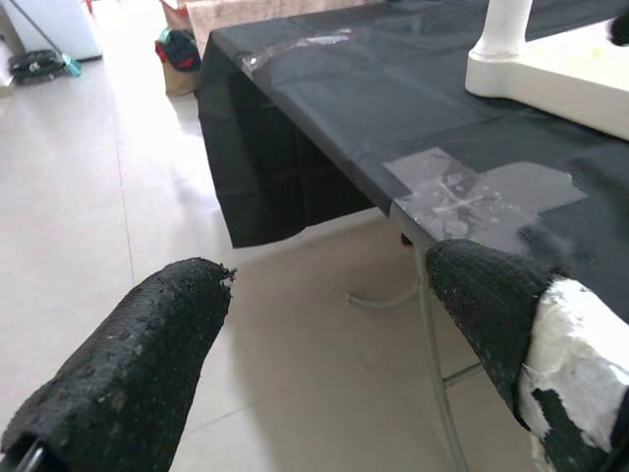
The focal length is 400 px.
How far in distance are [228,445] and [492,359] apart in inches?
34.59

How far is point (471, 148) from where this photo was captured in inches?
13.09

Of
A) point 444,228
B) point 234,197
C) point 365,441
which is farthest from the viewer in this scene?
point 234,197

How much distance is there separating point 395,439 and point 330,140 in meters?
0.677

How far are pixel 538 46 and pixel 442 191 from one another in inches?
10.12

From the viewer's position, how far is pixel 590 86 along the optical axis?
33.8 centimetres

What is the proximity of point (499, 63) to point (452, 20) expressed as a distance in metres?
0.307

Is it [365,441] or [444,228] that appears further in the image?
[365,441]

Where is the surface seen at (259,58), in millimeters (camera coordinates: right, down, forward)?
(-84, -250, 574)

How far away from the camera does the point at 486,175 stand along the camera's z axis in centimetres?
30.0

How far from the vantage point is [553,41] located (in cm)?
43.3

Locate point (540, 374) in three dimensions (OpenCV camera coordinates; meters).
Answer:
(0.037, 0.023, 0.066)

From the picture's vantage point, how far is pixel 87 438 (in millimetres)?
56

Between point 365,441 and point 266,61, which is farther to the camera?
point 365,441

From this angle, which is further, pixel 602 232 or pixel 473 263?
pixel 602 232

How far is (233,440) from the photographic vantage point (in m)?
0.828

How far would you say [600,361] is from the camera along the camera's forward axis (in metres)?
0.056

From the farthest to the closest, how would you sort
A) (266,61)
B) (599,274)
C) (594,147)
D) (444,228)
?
1. (266,61)
2. (594,147)
3. (444,228)
4. (599,274)

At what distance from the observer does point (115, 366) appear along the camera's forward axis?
60mm

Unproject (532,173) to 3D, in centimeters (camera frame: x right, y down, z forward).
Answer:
(15.9, -4.4, 29.8)

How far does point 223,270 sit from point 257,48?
0.586 m

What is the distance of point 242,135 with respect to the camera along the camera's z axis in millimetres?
873

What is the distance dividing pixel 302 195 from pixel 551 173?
0.798m
